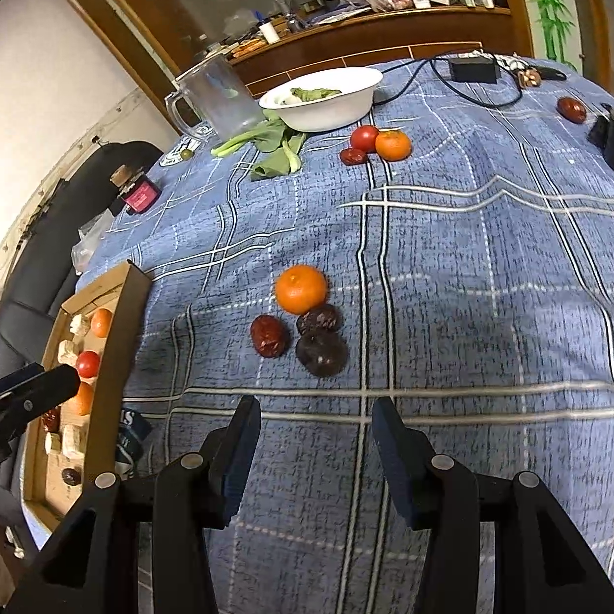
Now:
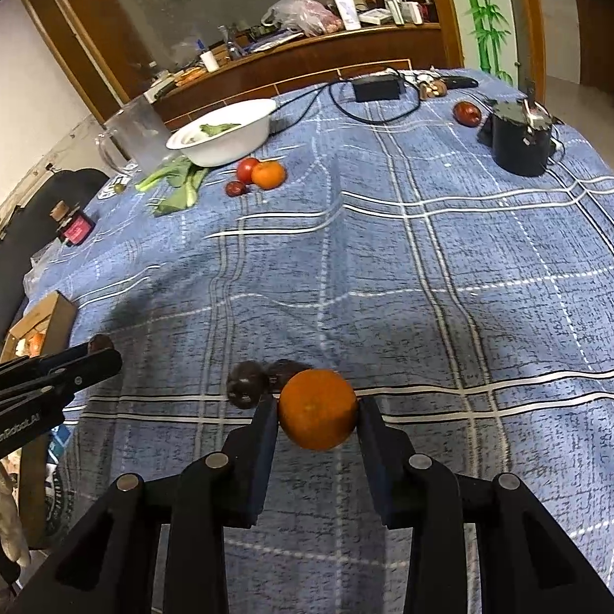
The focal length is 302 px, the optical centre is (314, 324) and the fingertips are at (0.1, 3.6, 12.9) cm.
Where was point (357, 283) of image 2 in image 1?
[532, 274]
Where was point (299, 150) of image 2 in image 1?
[418, 124]
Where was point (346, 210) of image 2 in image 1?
[505, 195]
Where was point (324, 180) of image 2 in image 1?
[463, 158]
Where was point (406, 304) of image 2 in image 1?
[577, 301]
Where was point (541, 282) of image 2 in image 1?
out of view
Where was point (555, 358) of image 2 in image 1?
out of view
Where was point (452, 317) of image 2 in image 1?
out of view
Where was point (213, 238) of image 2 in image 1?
[353, 207]
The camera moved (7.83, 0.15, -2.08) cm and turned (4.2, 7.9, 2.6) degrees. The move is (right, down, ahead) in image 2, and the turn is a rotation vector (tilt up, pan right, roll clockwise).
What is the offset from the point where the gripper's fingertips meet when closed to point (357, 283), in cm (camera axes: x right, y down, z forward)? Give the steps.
Match in image 1: (532, 274)
Lens distortion: too large to triangulate
Estimated depth ≈ 18.0 cm
Right of the camera = (x - centre x) * depth / focal length = (357 - 314) * 18.0 / 302 = 2.6 cm
Down from the camera = (y - centre y) * depth / focal length = (283 - 324) * 18.0 / 302 = -2.4 cm
From the fingertips = (right, down, depth) - fingertips = (2.6, -2.4, 18.0) - (0.1, 3.6, 12.9) = (2.5, -6.0, 5.1) cm
Is that point where the fingertips would close? no
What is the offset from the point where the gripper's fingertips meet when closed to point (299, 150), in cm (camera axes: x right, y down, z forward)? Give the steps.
Match in image 1: (418, 124)
Lens distortion: too large to triangulate
Estimated depth ≈ 27.6 cm
Right of the camera ≈ -1.5 cm
Down from the camera ≈ -18.0 cm
From the fingertips = (right, down, depth) - fingertips = (-1.5, -18.0, 27.6) - (0.1, 3.6, 12.9) = (-1.6, -21.6, 14.7) cm
Is that point where the fingertips would close? no
